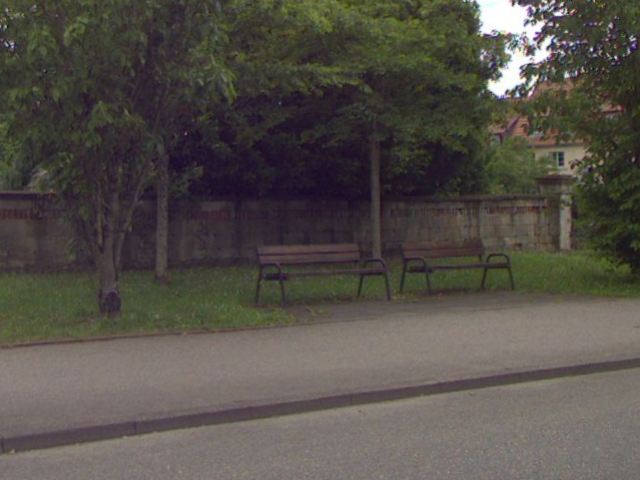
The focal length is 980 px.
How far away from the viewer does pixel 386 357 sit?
9.38 metres

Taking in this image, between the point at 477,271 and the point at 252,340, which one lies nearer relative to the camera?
the point at 252,340

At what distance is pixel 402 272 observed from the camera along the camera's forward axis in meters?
17.4

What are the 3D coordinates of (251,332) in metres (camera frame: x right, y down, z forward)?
(-0.76, 0.95, 10.59)

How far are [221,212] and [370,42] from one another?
13.8 ft

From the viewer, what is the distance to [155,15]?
34.6ft

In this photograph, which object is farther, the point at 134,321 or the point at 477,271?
the point at 477,271

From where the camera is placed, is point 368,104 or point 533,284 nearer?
point 533,284

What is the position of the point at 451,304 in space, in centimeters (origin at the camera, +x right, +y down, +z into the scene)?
(161, 78, 1321)

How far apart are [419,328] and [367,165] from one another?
7.82m

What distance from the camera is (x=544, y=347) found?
10.4 metres

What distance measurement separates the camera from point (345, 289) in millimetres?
14602

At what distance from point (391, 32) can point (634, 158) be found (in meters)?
4.39

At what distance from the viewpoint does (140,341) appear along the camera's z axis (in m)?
9.54

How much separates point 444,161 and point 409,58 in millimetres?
5514

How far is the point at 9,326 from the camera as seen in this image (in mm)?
9778

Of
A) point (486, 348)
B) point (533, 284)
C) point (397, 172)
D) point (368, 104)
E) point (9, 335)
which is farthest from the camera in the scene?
point (397, 172)

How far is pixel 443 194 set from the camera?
79.4 feet

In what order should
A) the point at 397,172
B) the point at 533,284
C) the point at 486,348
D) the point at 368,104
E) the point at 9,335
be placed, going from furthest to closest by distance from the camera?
the point at 397,172 > the point at 368,104 > the point at 533,284 > the point at 486,348 > the point at 9,335

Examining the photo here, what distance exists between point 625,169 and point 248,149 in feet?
21.1

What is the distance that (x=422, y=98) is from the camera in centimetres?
1826

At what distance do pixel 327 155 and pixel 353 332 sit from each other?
9.32m

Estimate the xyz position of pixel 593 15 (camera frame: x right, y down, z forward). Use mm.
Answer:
(4220, -3448, 16513)
